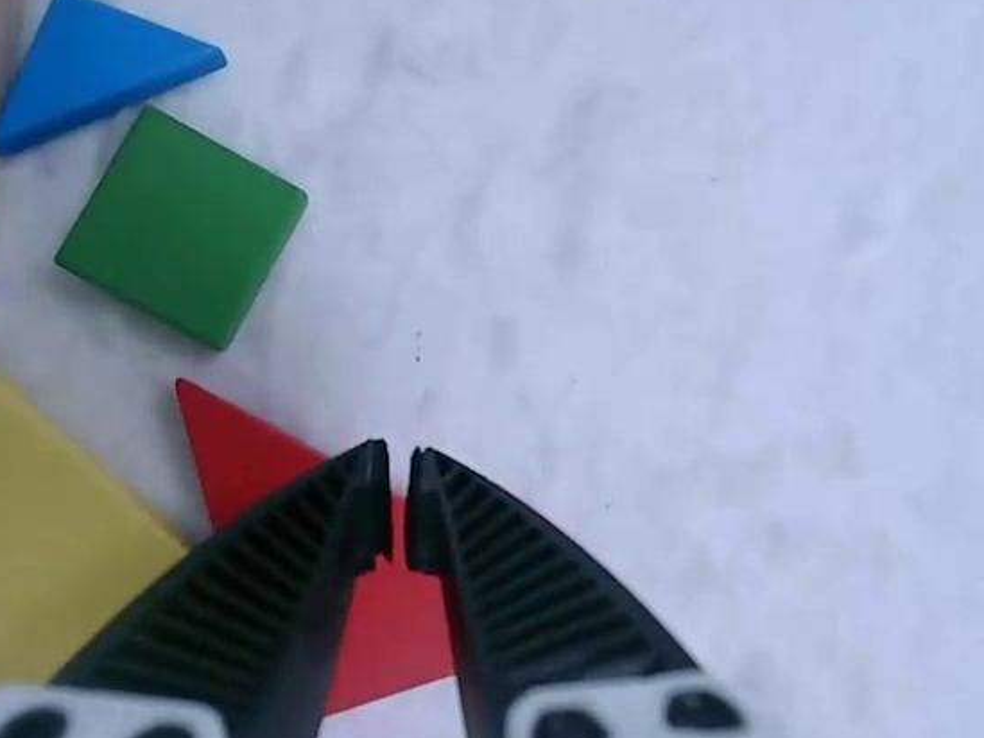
If every pixel's x were replaced by width minus x, which side would the green square land on, left or right?
right

A crop window is centered on the green square. To re-center it on the red triangle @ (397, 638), which way should it slide, right or left?
right

